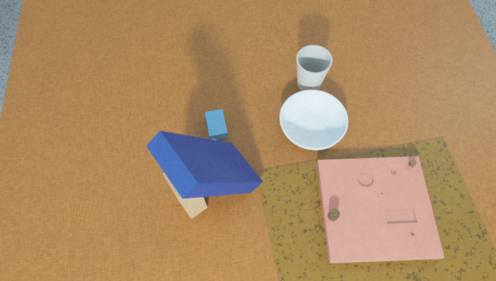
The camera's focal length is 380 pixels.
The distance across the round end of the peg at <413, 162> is 1.4 centimetres.
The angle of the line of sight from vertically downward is 26°.
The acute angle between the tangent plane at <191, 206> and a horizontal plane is 90°.
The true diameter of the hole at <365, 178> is 3.5 centimetres.
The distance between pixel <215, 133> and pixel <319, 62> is 29.8 centimetres.
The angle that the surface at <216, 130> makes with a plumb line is 90°.
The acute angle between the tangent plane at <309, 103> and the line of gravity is 51°.
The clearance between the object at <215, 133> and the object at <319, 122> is 12.0 centimetres.
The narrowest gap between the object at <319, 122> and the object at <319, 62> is 1.3 centimetres.
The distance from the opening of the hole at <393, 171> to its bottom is 0.4 centimetres.
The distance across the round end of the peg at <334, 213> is 2.0 centimetres.
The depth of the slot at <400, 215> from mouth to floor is 0.4 centimetres.
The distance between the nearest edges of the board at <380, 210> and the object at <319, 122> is 2.1 centimetres.
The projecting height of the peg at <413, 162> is 1.1 centimetres.
